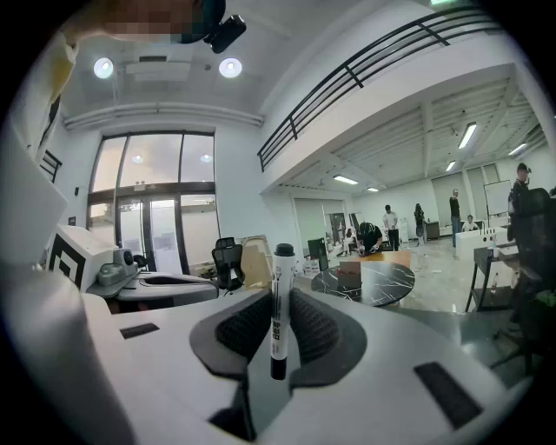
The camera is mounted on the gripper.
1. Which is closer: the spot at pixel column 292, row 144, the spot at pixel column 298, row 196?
The spot at pixel column 292, row 144 is closer to the camera.
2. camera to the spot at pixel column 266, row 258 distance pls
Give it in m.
Roughly 3.64 m.
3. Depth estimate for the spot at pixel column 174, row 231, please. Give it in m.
2.97 m, roughly.
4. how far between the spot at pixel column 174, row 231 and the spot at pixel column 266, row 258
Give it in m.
That's roughly 2.65 m.
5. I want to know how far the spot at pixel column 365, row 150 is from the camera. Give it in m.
It's 2.64 m away.
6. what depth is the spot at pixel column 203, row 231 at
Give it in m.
Around 3.37 m.
